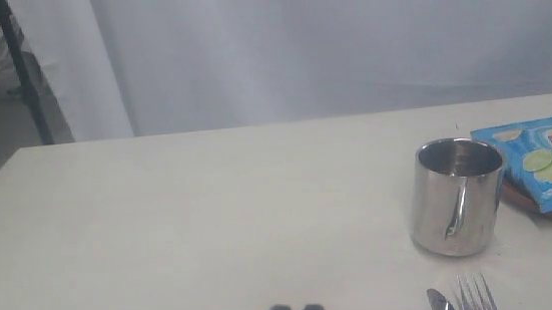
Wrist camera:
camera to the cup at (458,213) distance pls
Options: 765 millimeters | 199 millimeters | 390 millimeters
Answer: 390 millimeters
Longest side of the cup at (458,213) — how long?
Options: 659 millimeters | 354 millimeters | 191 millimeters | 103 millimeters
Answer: 103 millimeters
